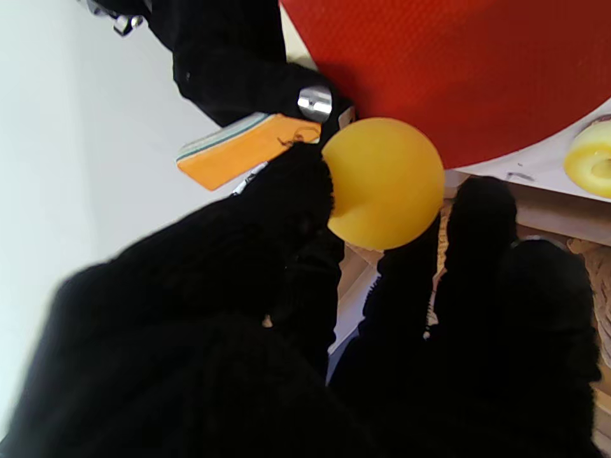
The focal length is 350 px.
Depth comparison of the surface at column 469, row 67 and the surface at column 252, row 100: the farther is the surface at column 252, row 100.
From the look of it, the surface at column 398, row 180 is 10.9 cm from the camera.
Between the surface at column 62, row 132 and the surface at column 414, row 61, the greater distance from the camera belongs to the surface at column 62, row 132.
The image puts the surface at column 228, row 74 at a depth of 16.8 cm.
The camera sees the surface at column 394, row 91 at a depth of 15.7 cm.
